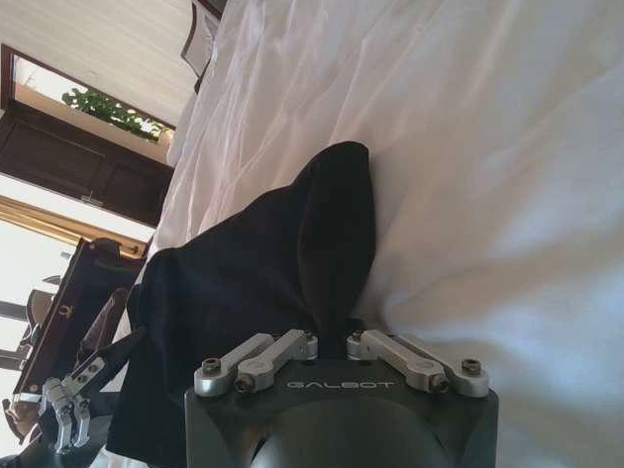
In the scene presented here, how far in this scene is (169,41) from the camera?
3.554 m

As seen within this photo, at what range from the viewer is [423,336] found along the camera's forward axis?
0.173 m

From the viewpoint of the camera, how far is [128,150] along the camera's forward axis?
481.7cm

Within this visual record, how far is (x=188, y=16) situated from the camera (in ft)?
11.016

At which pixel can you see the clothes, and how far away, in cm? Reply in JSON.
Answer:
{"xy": [263, 264], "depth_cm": 25.0}

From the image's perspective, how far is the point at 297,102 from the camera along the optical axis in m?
0.387

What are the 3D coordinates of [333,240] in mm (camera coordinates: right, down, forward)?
(12, 4, 215)

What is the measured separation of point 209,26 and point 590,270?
3.138m

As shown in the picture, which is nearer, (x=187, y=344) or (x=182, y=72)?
(x=187, y=344)

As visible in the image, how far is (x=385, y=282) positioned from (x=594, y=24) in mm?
137

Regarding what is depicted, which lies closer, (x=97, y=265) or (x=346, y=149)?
(x=346, y=149)

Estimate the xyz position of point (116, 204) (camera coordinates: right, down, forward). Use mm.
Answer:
(-2304, -349, 4549)

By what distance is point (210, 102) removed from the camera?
85.8cm

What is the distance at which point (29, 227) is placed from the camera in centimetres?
461.2

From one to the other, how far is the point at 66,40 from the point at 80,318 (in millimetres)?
2632

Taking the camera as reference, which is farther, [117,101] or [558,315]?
[117,101]

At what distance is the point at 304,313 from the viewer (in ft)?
0.702

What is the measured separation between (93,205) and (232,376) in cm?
497.9
